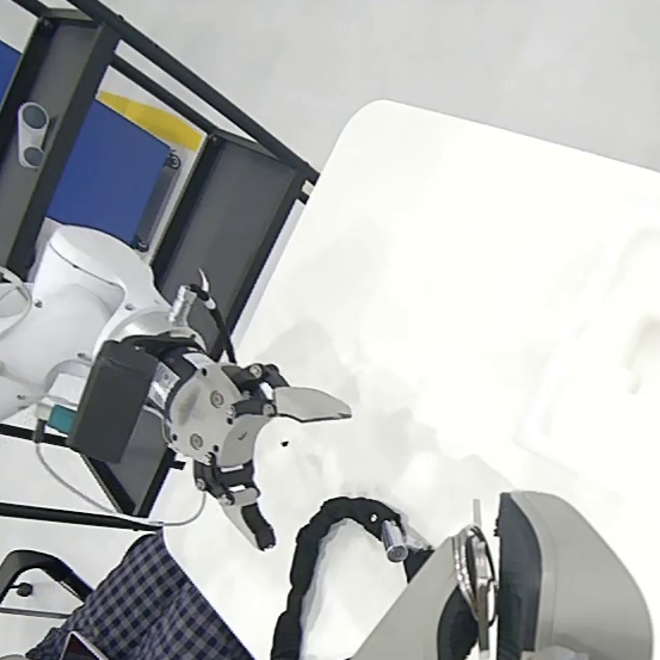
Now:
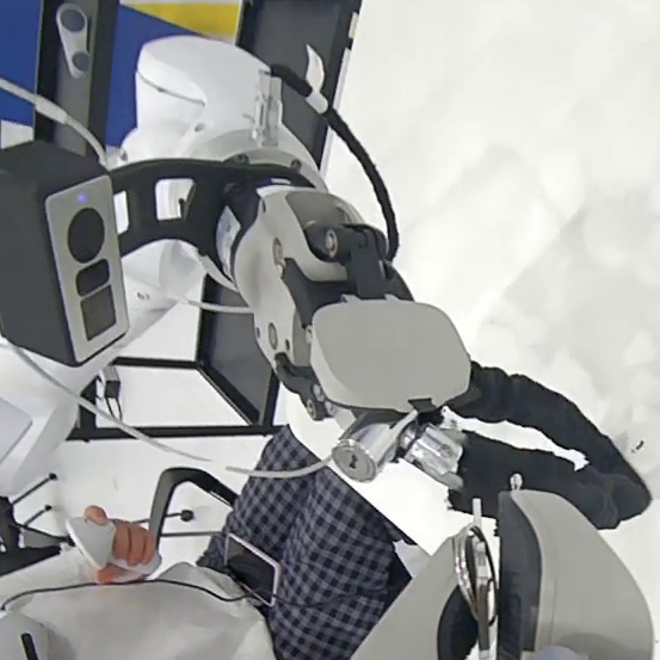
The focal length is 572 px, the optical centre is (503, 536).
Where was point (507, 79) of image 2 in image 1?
[422, 298]
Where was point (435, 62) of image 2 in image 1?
[364, 264]
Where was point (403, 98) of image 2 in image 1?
[332, 284]
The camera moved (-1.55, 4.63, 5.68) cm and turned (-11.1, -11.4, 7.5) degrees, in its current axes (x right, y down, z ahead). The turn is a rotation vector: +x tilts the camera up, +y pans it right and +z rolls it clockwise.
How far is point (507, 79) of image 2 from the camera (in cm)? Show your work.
Match in image 1: (422, 298)
Lens distortion: too large to triangulate
Estimated depth ≈ 46.1 cm
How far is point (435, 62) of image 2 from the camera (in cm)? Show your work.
Match in image 1: (364, 264)
Lens distortion: too large to triangulate
Estimated depth ≈ 50.7 cm
